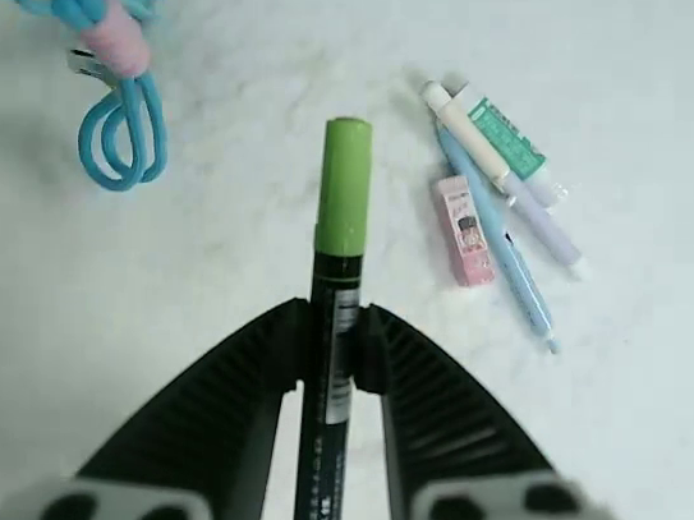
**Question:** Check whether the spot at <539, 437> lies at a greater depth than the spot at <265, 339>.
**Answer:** Yes.

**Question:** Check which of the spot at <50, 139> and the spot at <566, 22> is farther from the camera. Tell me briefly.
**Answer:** the spot at <566, 22>

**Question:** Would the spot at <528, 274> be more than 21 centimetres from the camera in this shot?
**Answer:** Yes.

